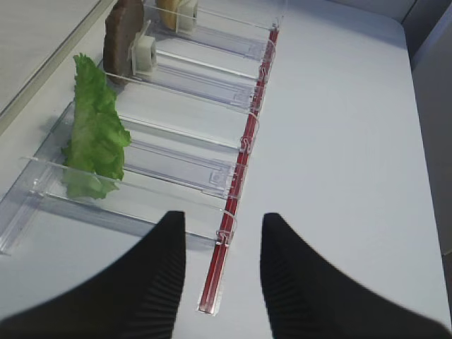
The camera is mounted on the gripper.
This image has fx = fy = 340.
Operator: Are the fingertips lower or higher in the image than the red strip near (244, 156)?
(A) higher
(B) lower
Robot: B
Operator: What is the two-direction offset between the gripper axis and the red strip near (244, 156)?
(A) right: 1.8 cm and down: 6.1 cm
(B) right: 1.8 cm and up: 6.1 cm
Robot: A
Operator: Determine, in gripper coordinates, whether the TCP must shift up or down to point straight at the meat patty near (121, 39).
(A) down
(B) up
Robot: B
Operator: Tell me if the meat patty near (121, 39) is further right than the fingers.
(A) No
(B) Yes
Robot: A
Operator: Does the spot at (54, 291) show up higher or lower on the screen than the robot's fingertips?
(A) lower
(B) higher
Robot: A
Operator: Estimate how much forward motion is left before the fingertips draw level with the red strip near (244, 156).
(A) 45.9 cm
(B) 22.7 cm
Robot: B
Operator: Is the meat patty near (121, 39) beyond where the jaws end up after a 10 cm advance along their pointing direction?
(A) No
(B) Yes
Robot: B
